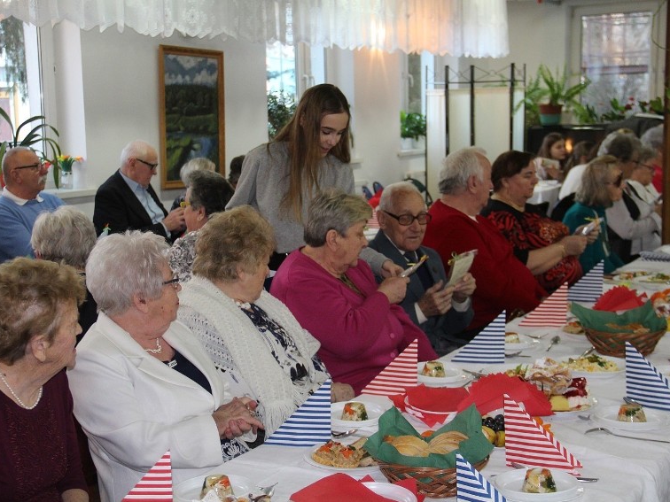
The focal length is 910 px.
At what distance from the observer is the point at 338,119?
12.6 ft

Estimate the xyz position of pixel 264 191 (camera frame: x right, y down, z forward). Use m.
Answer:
(-0.31, -0.26, 4.03)

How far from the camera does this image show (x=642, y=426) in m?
2.25

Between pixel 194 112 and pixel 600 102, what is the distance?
22.4ft

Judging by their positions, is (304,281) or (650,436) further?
(304,281)

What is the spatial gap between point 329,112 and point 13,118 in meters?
2.80

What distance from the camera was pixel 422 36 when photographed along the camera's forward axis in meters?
7.47

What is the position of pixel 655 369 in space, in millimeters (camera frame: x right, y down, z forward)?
(857, 318, 2435)

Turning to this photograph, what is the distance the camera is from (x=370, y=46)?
6896 mm

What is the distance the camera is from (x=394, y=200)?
381 cm

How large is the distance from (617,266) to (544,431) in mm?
3911

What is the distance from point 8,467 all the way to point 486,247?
268 cm

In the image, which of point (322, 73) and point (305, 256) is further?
point (322, 73)

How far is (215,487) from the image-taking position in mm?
1773

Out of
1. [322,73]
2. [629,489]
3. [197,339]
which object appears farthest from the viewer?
[322,73]

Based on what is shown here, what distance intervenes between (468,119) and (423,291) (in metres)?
5.47

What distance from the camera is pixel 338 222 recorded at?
315 centimetres

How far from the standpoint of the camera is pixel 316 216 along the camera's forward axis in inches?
126

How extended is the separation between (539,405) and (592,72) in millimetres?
10207

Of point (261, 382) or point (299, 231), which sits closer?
point (261, 382)

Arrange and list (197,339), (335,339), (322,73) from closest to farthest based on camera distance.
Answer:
(197,339), (335,339), (322,73)

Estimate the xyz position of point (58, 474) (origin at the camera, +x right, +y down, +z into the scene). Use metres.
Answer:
(-0.63, 0.51, 2.07)

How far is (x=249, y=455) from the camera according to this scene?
2.12 m
